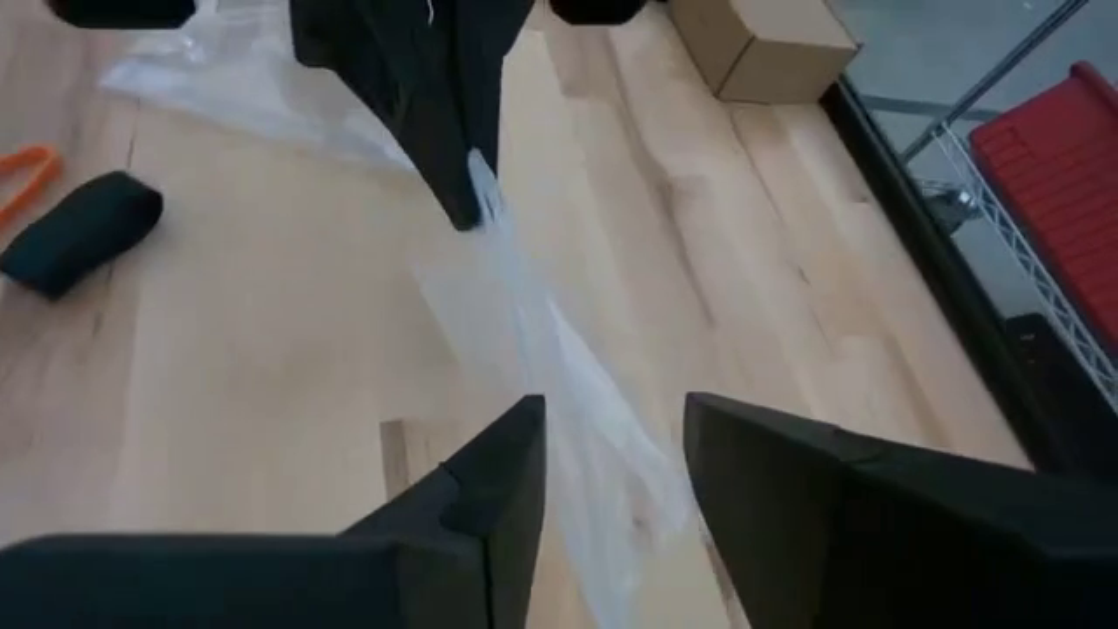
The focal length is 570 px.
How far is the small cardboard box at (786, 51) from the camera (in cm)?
41.5
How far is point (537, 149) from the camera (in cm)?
34.0
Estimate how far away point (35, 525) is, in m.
0.187
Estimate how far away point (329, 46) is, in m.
0.168
